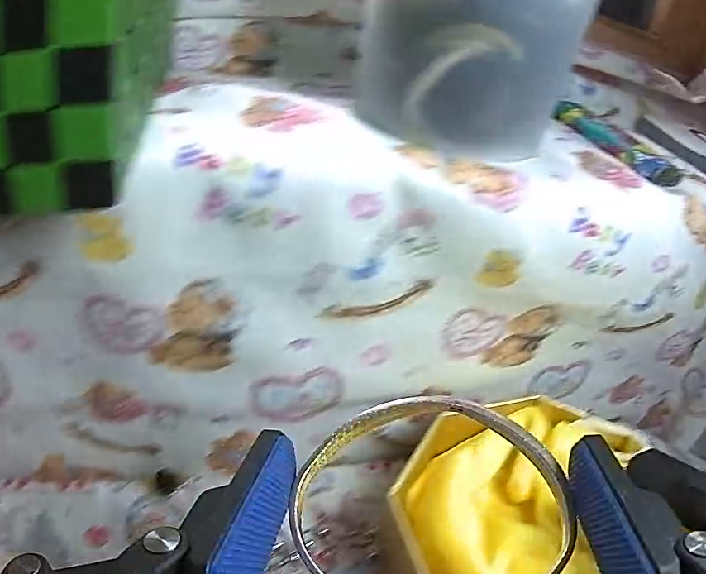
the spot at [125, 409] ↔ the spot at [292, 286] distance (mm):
84
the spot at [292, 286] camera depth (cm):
16.2
